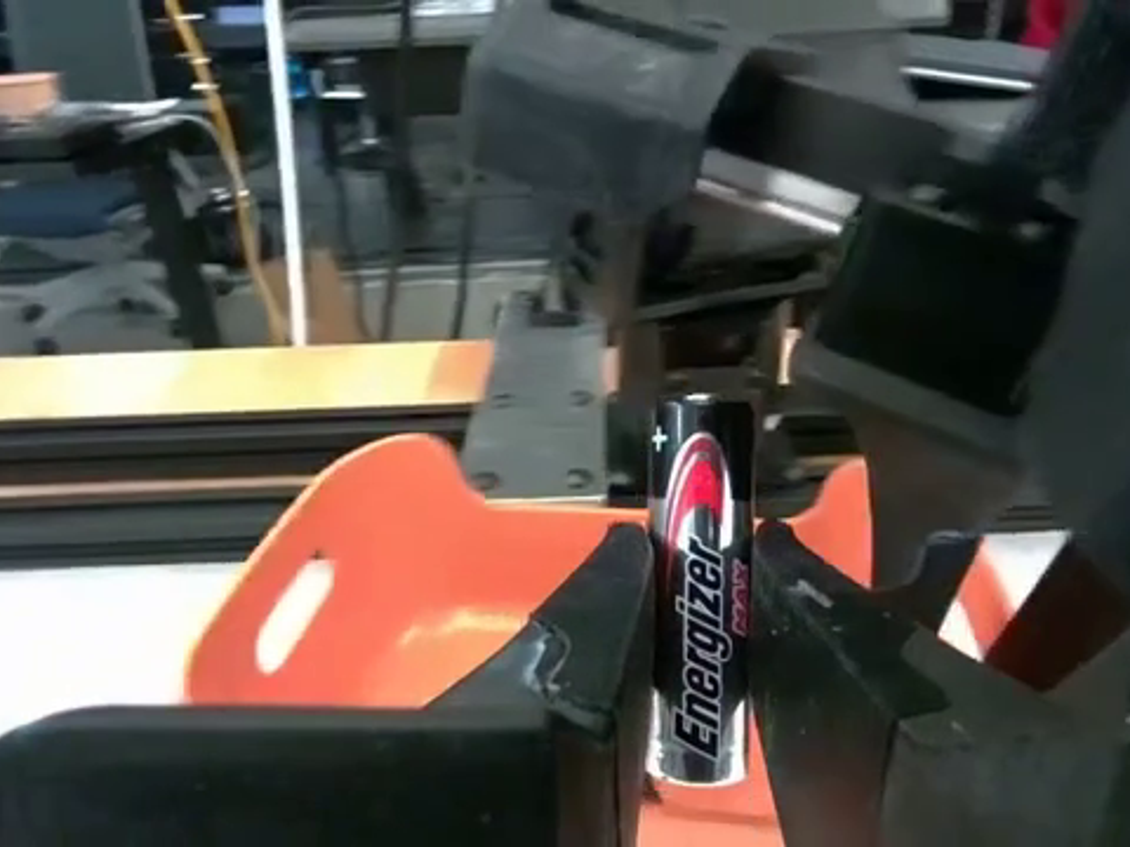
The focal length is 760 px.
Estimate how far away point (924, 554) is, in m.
0.110
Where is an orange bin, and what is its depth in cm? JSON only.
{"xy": [448, 563], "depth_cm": 22.3}
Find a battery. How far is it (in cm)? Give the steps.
Location: (705, 424)
Edges: (700, 784), (703, 396)
Size in the image = √((703 − 700)² + (784 − 396)²) = 388 px
Physical size ≈ 4.8 cm
Distance = focal length × physical size / size in the image = 760 × 4.8 / 388 = 9.4 cm
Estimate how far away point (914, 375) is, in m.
0.091
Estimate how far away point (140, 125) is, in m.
1.510
